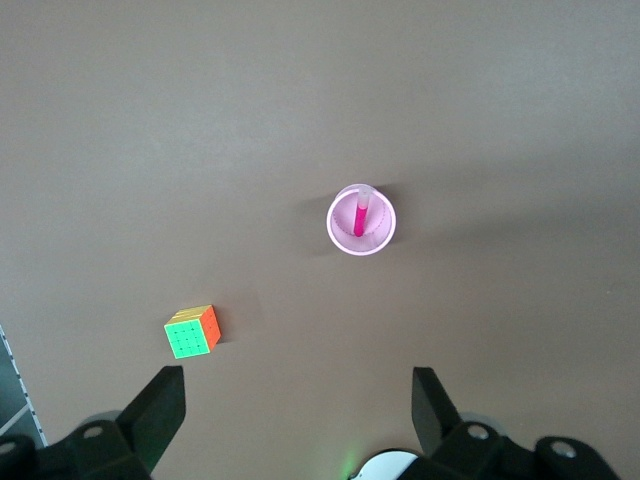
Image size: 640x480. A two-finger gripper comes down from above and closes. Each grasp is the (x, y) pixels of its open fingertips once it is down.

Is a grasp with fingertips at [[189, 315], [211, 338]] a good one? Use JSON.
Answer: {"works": false, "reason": "too_narrow"}

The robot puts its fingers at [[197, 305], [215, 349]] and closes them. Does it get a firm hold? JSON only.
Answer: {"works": true}

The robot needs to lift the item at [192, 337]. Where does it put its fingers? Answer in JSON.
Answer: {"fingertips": [[180, 308], [220, 345]]}

